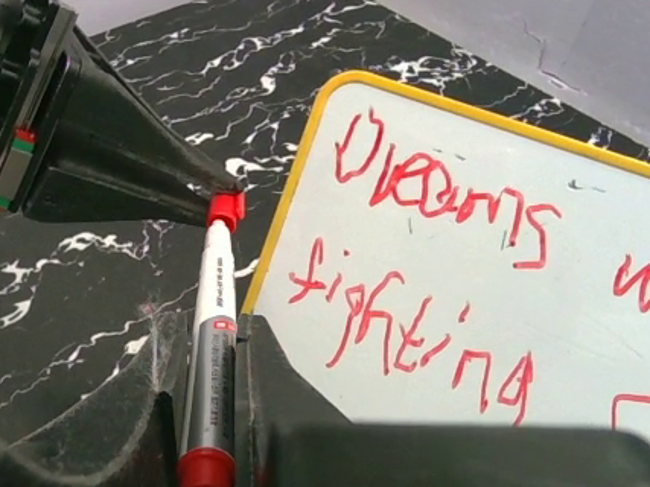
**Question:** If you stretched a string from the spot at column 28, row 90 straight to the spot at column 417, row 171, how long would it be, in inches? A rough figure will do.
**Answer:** approximately 8 inches

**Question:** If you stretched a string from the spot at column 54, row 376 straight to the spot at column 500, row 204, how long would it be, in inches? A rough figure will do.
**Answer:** approximately 11 inches

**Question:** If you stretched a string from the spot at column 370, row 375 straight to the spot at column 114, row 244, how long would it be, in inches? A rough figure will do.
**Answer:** approximately 9 inches

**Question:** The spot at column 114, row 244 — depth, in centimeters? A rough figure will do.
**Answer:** approximately 48 centimeters

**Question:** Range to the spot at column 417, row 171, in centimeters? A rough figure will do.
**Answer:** approximately 33 centimeters

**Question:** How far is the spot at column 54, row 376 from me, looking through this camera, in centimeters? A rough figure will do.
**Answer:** approximately 40 centimeters

